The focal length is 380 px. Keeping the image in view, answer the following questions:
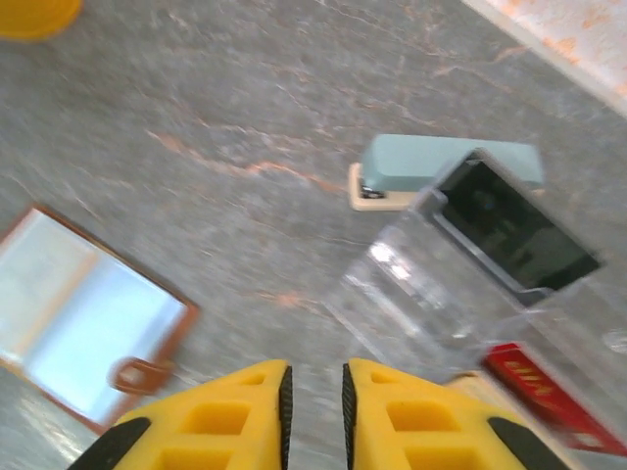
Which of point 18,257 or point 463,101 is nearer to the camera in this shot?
point 18,257

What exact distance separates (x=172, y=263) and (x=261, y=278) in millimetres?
70

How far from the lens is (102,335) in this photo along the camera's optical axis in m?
0.271

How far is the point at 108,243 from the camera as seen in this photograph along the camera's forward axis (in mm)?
299

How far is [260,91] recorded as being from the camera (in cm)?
34.4

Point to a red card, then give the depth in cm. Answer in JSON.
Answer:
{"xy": [549, 387], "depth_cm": 22.7}

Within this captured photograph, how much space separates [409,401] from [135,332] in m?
0.255

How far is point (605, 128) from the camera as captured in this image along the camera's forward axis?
1.179ft

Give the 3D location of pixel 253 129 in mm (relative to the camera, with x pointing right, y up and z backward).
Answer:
(-56, 89, -333)

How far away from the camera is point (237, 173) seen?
321 mm

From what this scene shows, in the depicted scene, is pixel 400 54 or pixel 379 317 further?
pixel 400 54

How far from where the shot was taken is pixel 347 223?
1.038 feet

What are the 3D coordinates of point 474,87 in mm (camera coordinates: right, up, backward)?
(149, 137, -361)

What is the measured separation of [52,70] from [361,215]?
30.1 cm

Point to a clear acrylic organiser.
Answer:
(421,284)

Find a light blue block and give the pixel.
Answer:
(441,162)

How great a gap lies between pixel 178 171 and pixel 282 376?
274 millimetres

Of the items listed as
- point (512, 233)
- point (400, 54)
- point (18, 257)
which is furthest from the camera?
point (400, 54)

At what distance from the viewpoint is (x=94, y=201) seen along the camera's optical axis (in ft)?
1.006

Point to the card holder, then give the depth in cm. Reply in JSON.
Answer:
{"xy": [89, 313], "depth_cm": 27.4}

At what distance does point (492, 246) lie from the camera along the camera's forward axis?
22.3cm
